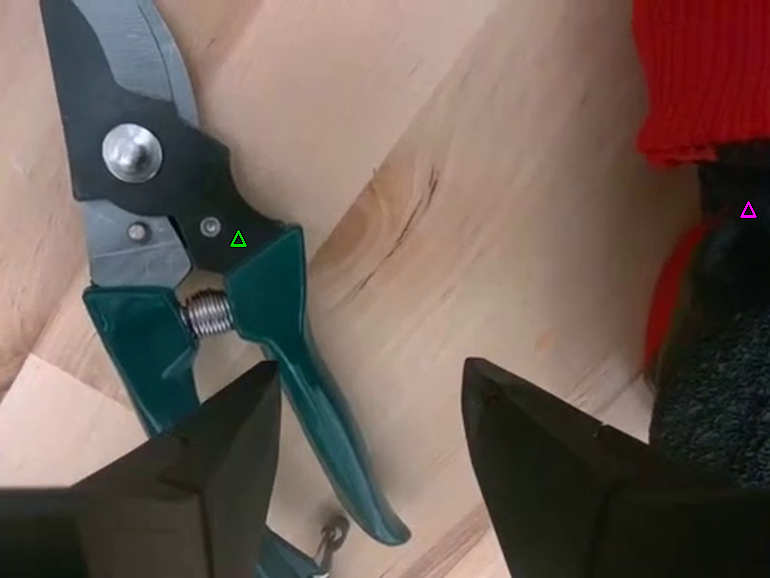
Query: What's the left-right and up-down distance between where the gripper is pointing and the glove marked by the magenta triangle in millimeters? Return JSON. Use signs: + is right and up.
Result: {"right_mm": 60, "up_mm": 39}
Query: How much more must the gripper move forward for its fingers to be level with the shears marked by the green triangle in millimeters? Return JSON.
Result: {"result_mm": 18}
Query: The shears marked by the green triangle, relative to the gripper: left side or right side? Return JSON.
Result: {"result": "left"}
